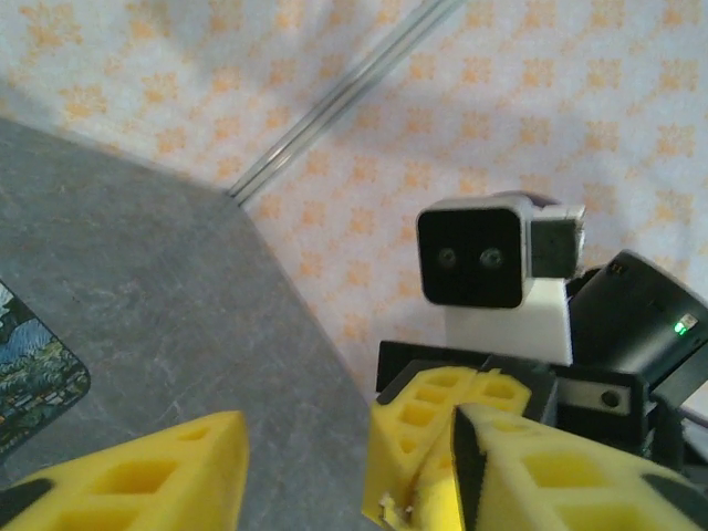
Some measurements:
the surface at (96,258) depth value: 41.1 cm.
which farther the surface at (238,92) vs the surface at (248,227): The surface at (248,227).
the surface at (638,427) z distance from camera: 15.1 cm.
